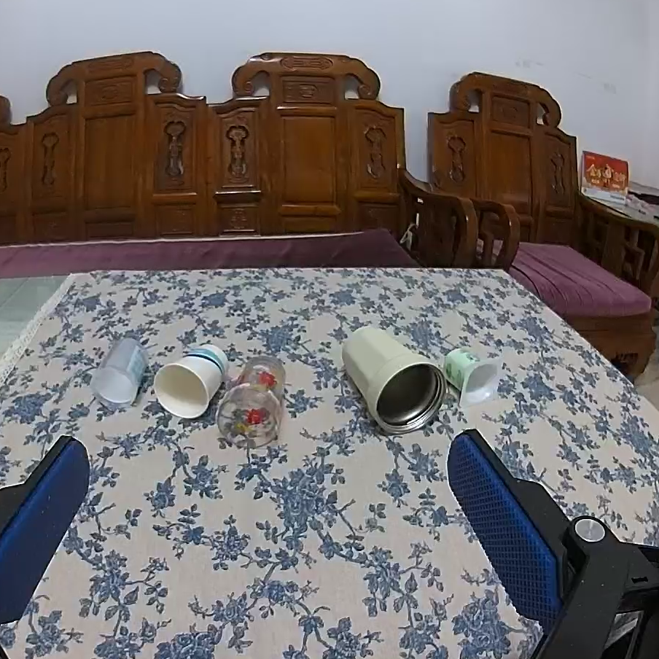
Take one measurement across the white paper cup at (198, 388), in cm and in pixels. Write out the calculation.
Real span: about 6.3 cm
Opposite edges: (180, 357), (208, 406)
Span in the image = sqrt((208 - 180)^2 + (406 - 357)^2) = 56 px
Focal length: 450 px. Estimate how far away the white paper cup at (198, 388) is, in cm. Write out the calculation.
Distance = focal length * real span / span in the image = 450 * 6.3 / 56 = 50.6 cm
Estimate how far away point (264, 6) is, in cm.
133.1
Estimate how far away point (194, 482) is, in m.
0.421
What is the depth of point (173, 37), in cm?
136.7
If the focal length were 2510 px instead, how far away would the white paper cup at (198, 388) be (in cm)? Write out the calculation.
Distance = focal length * real span / span in the image = 2510 * 6.3 / 56 = 282.4 cm
